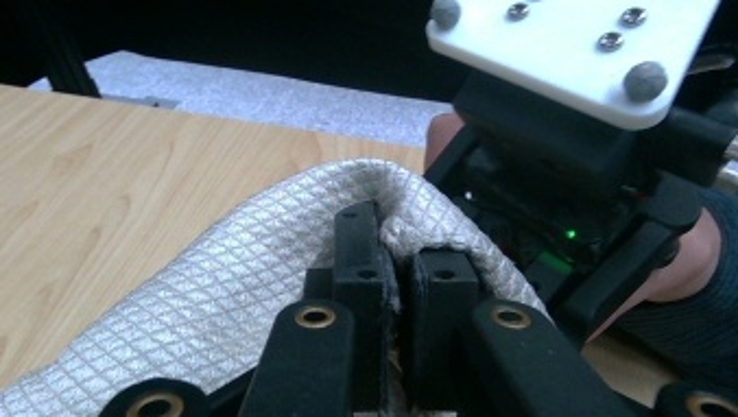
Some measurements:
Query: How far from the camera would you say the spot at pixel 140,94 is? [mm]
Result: 1350 mm or so.
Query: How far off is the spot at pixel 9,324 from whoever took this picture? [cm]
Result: It's about 24.2 cm away.
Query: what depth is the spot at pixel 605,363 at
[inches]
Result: It's about 9.4 in away.
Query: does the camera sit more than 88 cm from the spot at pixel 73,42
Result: yes
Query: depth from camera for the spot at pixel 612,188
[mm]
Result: Roughly 124 mm.
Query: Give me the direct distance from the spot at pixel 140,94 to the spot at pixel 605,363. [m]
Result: Close to 1.418 m.
